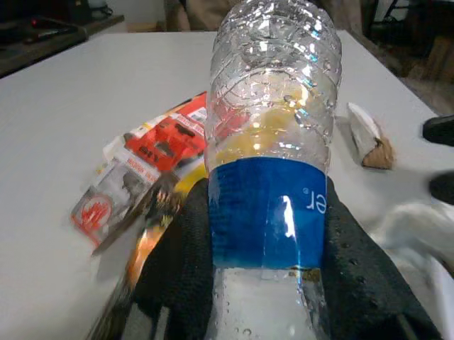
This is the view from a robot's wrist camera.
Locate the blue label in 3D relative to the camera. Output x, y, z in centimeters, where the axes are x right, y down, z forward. [0.9, 0.7, 6.4]
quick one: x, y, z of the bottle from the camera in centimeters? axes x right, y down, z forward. [1.5, -3.5, 8.9]
